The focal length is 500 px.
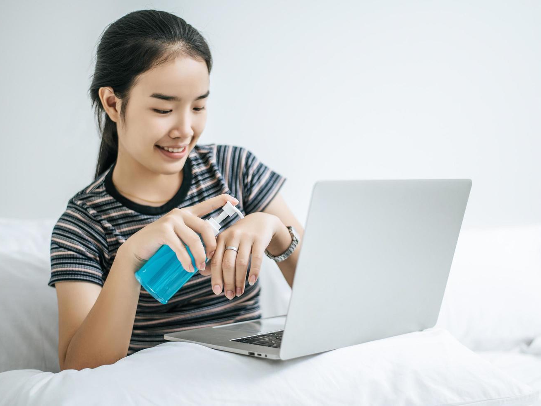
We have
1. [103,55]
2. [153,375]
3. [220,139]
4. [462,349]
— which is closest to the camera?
[153,375]

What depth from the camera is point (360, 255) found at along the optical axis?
0.63 metres

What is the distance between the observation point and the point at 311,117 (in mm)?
1726

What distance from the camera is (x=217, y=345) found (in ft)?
2.31

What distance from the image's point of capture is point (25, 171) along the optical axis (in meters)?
1.40

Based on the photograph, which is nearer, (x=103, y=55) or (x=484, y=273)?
(x=103, y=55)

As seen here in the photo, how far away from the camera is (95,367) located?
31.3 inches

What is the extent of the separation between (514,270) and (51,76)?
4.62ft

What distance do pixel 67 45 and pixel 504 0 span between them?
1.41 m

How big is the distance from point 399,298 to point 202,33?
1211 mm

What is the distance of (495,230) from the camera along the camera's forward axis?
149 centimetres

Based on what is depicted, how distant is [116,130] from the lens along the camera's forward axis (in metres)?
1.11

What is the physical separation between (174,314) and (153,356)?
0.36m

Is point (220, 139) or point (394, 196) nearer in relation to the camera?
point (394, 196)

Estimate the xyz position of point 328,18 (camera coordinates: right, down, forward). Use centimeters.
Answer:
(20, -63, 169)

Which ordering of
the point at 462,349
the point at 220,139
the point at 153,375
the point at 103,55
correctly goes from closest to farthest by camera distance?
the point at 153,375 → the point at 462,349 → the point at 103,55 → the point at 220,139

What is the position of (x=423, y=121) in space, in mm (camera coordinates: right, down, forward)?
(538, -287, 1744)

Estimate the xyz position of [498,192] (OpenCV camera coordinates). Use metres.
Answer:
(0.83, -0.04, 1.80)

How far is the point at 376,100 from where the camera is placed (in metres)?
1.74

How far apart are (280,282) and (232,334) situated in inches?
20.3

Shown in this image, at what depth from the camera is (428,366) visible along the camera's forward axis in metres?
0.68

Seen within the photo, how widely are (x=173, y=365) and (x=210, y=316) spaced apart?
0.41 metres

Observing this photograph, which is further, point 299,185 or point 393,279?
point 299,185
